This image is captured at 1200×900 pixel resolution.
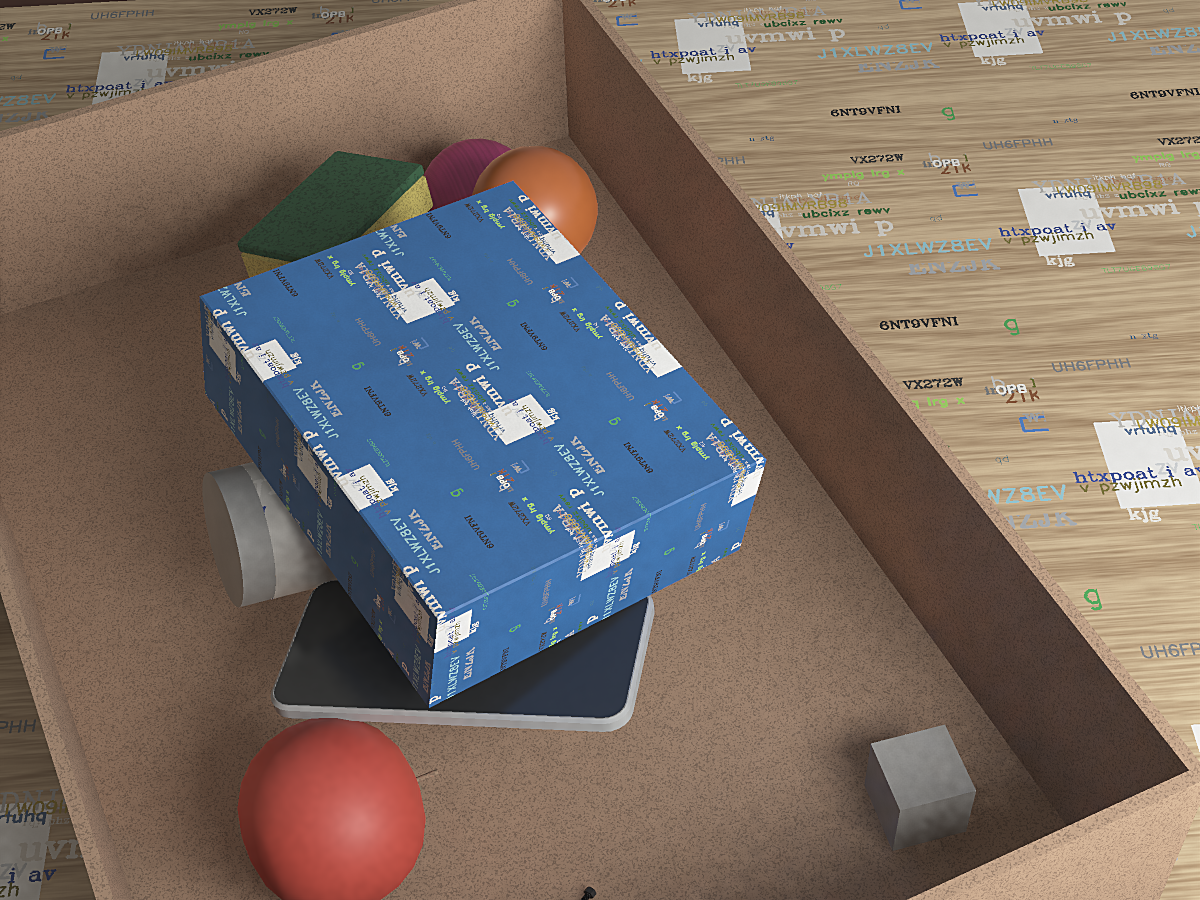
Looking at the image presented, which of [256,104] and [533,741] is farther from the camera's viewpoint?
[256,104]

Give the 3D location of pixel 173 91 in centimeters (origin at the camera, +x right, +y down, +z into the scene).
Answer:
(-23.2, -19.5, 100.4)

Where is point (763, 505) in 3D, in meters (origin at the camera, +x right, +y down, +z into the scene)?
(0.084, 0.029, 0.949)

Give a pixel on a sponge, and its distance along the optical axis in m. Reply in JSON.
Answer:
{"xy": [336, 209], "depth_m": 0.960}

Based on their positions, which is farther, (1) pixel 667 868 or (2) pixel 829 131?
(2) pixel 829 131

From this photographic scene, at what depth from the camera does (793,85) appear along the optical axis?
3.881 feet

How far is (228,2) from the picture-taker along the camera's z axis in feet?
4.13

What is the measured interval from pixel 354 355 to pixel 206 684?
0.20 meters

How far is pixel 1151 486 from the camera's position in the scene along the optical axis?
95.5cm

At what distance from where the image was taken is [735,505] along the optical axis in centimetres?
79.3

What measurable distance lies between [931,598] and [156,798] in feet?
1.22

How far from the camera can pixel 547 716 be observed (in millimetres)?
763

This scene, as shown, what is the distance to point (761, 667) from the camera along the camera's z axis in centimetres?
88.3

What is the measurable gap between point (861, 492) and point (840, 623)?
0.07 metres

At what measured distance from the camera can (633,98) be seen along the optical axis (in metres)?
1.02

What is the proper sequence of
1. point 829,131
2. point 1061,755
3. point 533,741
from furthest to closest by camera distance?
point 829,131, point 533,741, point 1061,755

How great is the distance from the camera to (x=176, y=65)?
1213 millimetres

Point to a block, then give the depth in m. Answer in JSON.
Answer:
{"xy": [919, 787], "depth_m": 0.797}

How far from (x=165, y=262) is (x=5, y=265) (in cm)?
9.2
